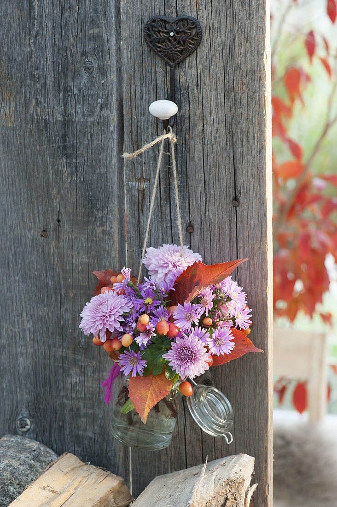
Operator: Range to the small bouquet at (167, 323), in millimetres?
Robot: 825 millimetres.
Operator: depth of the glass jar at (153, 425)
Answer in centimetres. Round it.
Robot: 88 centimetres.
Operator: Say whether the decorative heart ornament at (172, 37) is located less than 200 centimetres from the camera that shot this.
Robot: Yes.
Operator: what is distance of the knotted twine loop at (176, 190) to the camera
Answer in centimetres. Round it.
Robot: 90 centimetres.
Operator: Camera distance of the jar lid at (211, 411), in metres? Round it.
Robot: 0.89 metres.
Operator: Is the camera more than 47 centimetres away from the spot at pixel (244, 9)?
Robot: Yes.
